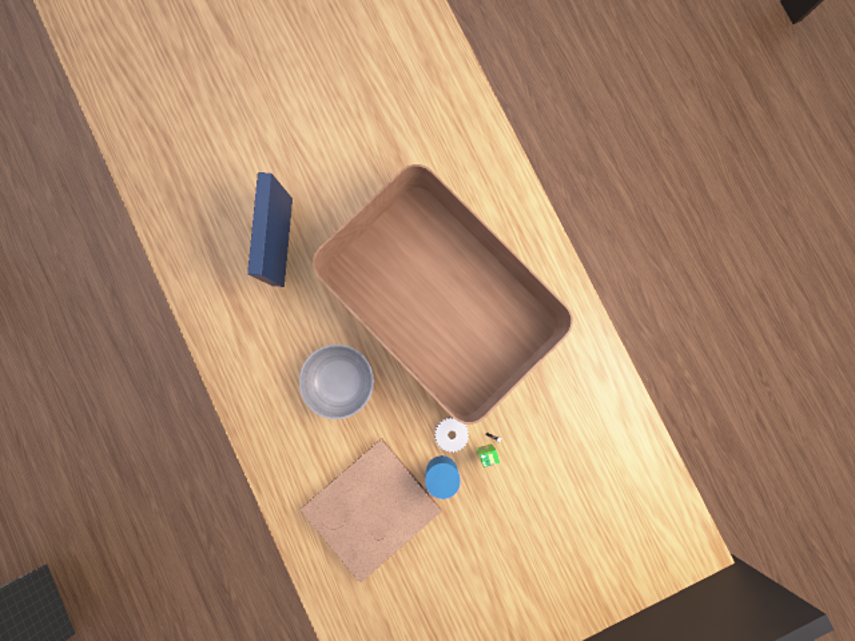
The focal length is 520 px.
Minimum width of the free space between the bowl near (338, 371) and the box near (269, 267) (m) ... 0.118
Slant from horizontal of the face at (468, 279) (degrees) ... 0
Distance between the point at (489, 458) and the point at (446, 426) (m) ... 0.086
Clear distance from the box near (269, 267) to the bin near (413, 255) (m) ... 0.064
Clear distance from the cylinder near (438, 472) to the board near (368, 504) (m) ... 0.011
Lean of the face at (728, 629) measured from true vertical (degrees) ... 0
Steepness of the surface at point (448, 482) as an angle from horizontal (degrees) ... 0
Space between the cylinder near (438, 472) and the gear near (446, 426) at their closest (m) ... 0.009
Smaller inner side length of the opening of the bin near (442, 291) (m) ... 0.219
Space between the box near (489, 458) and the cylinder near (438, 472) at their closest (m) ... 0.037
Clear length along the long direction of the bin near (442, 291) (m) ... 0.329
